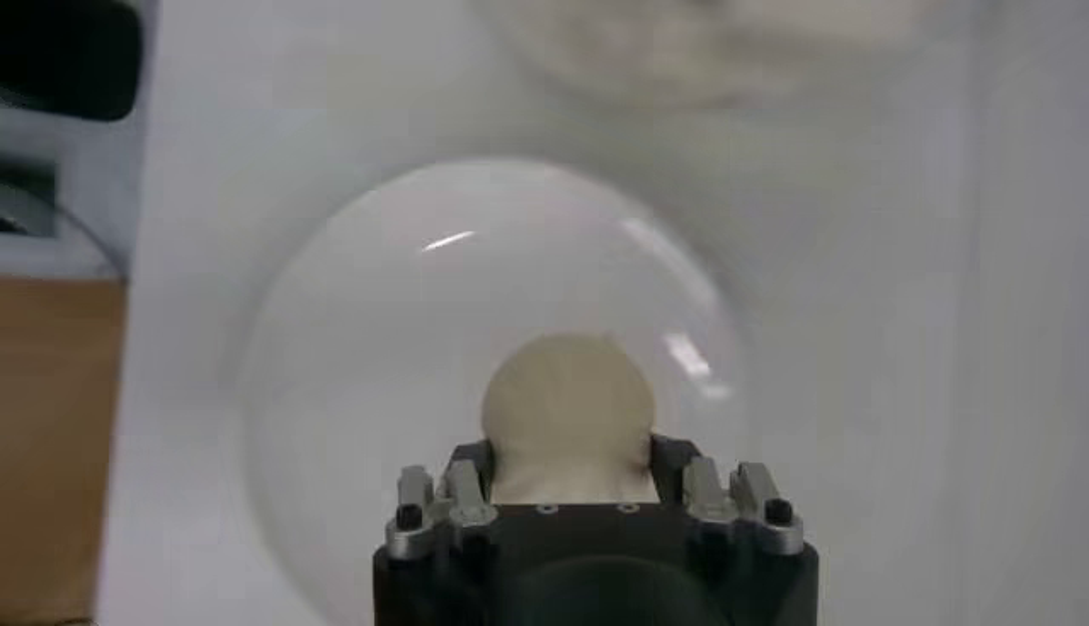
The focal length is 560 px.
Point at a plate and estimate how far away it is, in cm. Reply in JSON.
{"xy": [358, 342], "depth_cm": 34.0}
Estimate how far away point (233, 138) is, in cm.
33.5
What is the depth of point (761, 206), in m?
0.410
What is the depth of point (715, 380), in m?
0.375
